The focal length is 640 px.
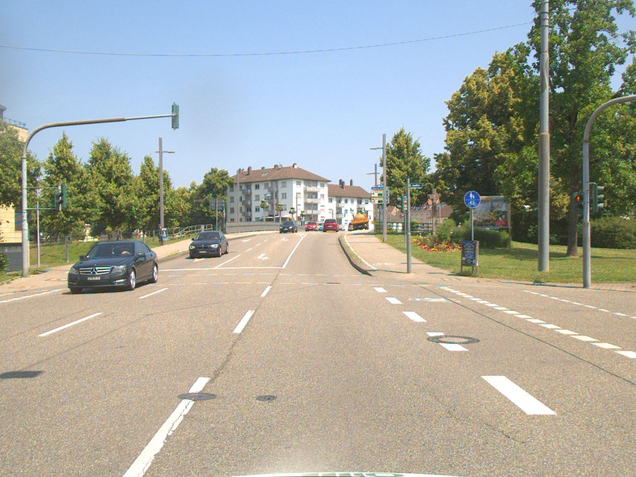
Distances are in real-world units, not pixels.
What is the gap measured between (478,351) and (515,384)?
1837 mm

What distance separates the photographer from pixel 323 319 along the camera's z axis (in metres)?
12.0

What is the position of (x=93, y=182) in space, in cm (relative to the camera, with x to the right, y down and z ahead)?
(-1384, -329, 3950)

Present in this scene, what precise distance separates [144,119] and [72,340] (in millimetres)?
15872

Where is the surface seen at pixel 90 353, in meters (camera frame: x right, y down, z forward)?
(-3.09, 1.48, 8.71)

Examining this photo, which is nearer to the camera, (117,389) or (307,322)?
(117,389)

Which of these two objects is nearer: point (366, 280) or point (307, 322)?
point (307, 322)

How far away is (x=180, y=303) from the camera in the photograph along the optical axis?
14.9 m

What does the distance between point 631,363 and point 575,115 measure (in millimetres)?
33153

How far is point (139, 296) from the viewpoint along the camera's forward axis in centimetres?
1712

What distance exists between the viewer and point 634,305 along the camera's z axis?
14918 millimetres

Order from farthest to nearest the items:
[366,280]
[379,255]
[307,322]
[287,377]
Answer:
1. [379,255]
2. [366,280]
3. [307,322]
4. [287,377]

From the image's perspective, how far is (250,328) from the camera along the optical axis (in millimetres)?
10999

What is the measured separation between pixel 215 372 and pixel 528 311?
8.47 m

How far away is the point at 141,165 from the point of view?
5442 centimetres

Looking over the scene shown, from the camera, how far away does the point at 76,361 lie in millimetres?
8165

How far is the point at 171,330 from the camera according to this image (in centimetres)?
1070

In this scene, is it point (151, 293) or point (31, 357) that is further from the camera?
point (151, 293)

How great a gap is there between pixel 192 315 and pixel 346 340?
4.26 m

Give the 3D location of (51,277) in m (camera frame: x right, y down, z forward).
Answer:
(-10.45, 1.47, 25.16)

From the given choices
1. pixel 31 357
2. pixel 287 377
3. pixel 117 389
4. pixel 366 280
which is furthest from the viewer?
pixel 366 280

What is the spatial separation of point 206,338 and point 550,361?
492 centimetres

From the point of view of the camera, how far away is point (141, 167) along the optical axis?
5455cm
